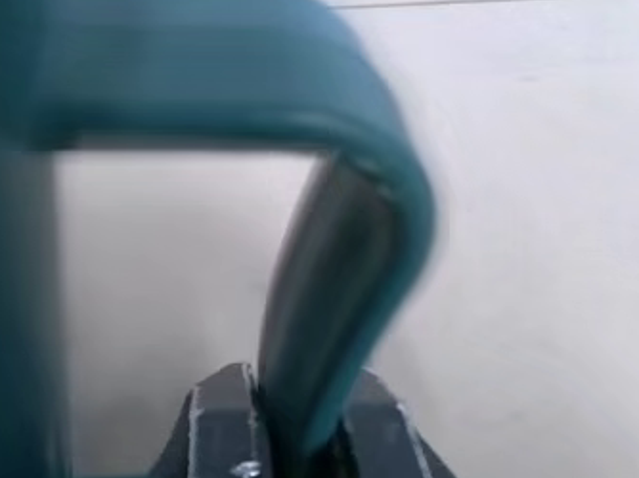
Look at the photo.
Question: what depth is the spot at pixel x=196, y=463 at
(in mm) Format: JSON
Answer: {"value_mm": 67}

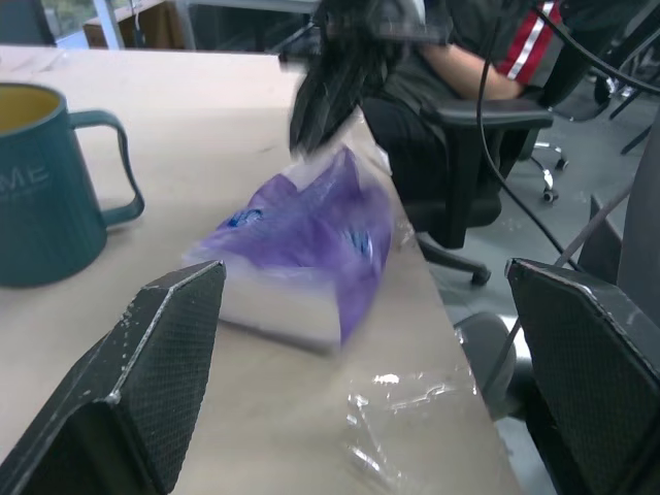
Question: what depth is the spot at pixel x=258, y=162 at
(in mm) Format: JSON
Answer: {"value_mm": 343}

